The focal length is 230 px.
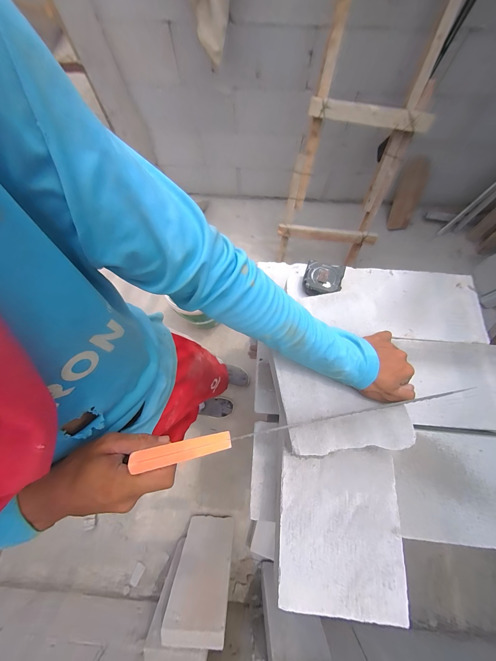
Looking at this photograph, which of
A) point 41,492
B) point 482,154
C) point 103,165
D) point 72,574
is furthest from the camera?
point 482,154

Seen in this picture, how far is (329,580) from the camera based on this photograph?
36.3cm

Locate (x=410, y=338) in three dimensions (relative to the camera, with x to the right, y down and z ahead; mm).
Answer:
(399, 21, 577)

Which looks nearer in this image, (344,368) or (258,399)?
(344,368)

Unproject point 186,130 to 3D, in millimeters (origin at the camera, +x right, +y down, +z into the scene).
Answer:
(-324, -1056, 1240)

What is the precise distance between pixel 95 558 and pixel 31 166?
5.073 feet

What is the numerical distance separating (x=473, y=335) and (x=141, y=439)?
2.454 ft

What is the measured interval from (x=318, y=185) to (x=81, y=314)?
167.1 centimetres

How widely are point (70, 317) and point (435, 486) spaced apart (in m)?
0.674

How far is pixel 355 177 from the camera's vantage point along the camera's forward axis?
131.3 cm

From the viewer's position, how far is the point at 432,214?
1.477 m

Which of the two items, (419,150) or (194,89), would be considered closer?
(194,89)

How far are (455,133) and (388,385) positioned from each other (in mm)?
1611

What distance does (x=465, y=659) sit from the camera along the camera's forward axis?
805 millimetres

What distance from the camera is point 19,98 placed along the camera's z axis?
113mm

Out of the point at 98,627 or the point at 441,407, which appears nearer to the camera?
the point at 441,407

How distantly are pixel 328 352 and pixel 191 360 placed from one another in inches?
14.01

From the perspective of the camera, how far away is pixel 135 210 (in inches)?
6.80

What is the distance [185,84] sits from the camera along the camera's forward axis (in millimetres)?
1048

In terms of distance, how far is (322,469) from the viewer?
0.420 m

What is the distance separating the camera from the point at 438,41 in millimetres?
732

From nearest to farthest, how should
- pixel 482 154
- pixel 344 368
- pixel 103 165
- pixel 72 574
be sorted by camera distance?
pixel 103 165
pixel 344 368
pixel 72 574
pixel 482 154

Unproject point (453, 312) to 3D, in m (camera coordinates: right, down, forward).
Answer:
(0.519, -0.045, 0.593)
